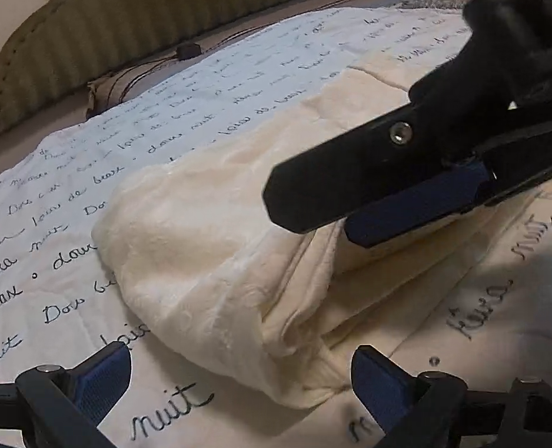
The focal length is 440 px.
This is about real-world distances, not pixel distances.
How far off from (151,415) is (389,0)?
1.369m

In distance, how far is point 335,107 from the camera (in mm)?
343

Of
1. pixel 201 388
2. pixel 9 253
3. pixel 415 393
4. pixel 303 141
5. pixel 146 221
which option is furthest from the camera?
pixel 9 253

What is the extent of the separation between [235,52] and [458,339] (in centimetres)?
75.6

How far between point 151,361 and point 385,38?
0.594 m

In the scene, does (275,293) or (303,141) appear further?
(303,141)

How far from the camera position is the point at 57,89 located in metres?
1.291

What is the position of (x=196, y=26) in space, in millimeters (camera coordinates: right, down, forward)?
(-289, -750, 1522)

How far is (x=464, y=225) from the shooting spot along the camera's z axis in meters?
0.206

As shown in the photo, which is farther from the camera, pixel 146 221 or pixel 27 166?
pixel 27 166

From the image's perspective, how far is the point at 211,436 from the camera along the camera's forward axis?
17.3cm

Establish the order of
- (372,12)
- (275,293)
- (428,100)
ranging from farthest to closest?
1. (372,12)
2. (275,293)
3. (428,100)

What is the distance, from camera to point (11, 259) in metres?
0.365

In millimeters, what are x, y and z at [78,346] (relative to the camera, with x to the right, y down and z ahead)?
(-119, 74, 241)

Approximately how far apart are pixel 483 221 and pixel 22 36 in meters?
1.465

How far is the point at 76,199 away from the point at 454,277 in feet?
1.259

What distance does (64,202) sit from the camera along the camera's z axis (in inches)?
17.38

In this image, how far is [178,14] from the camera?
1463mm

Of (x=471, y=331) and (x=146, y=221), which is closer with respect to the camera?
(x=471, y=331)

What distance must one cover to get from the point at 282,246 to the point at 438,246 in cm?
8.2

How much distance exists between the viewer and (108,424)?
7.40 inches

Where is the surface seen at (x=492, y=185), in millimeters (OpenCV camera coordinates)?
(85, -16, 157)

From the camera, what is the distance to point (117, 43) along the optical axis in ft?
4.481
